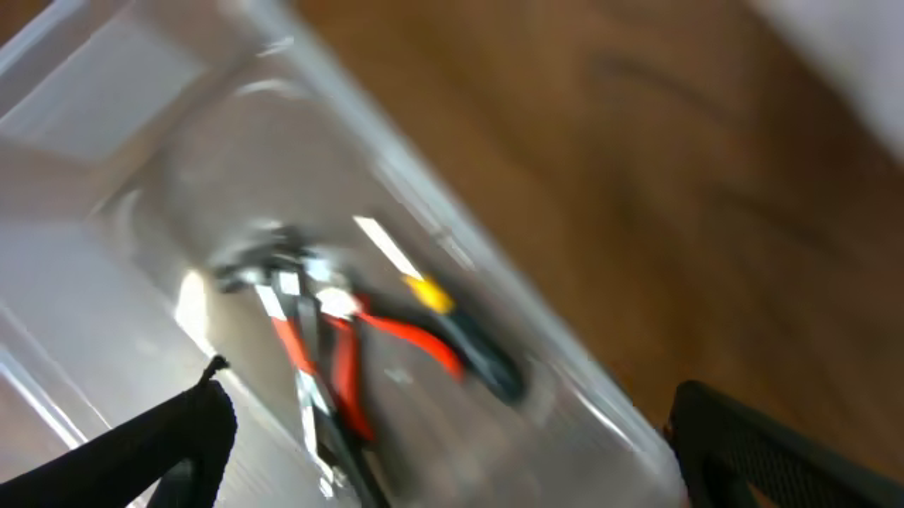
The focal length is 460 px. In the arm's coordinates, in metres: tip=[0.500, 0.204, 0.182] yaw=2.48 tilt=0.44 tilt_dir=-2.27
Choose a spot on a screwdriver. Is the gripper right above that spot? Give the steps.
Screwdriver: pixel (459, 332)
Where the gripper would land: (444, 314)
Error right in the image ≈ 0.009 m
Error up in the image ≈ -0.010 m
Image right, in the arm's axes = (cos(yaw), sin(yaw)) = (cos(2.48), sin(2.48)) = (-0.789, 0.614)
Image up, in the arm's axes = (-sin(yaw), cos(yaw)) = (-0.614, -0.789)
Move = error right × image right + error up × image up = 0.009 × (-0.789, 0.614) + (-0.010) × (-0.614, -0.789) = (-0.001, 0.013) m
New position = tip + move = (0.500, 0.204) + (-0.001, 0.013) = (0.499, 0.217) m
Distance to move = √((-0.001)² + 0.013²) = 0.013 m
Lined up (within 0.02 m)? 0.013 < 0.02, so yes
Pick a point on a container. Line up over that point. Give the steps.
Container: pixel (85, 155)
Where the gripper would land: (444, 314)
Error right in the image ≈ -0.202 m
Error up in the image ≈ 0.091 m
Image right, in the arm's axes = (cos(yaw), sin(yaw)) = (cos(2.48), sin(2.48)) = (-0.789, 0.614)
Image up, in the arm's axes = (-sin(yaw), cos(yaw)) = (-0.614, -0.789)
Move = error right × image right + error up × image up = -0.202 × (-0.789, 0.614) + 0.091 × (-0.614, -0.789) = (0.104, -0.196) m
New position = tip + move = (0.500, 0.204) + (0.104, -0.196) = (0.604, 0.008) m
Distance to move = √(0.104² + (-0.196)²) = 0.222 m
Lined up to begin with (within 0.02 m)? 0.222 ≥ 0.02, so no
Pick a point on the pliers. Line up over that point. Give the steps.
Pliers: pixel (348, 374)
Where the gripper would land: (444, 314)
Error right in the image ≈ -0.060 m
Error up in the image ≈ -0.039 m
Image right, in the arm's axes = (cos(yaw), sin(yaw)) = (cos(2.48), sin(2.48)) = (-0.789, 0.614)
Image up, in the arm's axes = (-sin(yaw), cos(yaw)) = (-0.614, -0.789)
Move = error right × image right + error up × image up = -0.060 × (-0.789, 0.614) + (-0.039) × (-0.614, -0.789) = (0.071, -0.006) m
New position = tip + move = (0.500, 0.204) + (0.071, -0.006) = (0.571, 0.198) m
Distance to move = √(0.071² + (-0.006)²) = 0.071 m
Lined up to begin with (within 0.02 m)? 0.071 ≥ 0.02, so no
